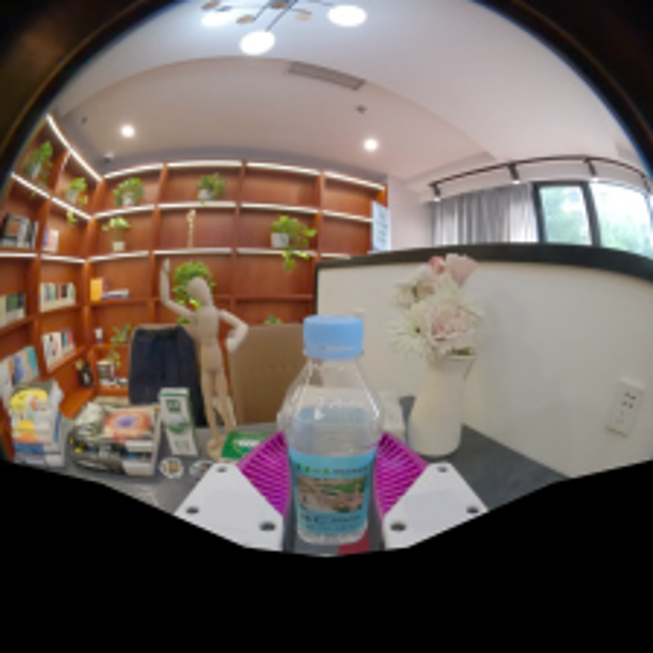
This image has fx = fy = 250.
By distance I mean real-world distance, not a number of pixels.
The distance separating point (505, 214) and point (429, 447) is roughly 7.8 ft.
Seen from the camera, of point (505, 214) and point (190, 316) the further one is point (505, 214).
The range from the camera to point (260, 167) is 6.9 ft.
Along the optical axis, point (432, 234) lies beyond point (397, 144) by 3.0 ft.
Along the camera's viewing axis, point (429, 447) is 1.3 ft out.
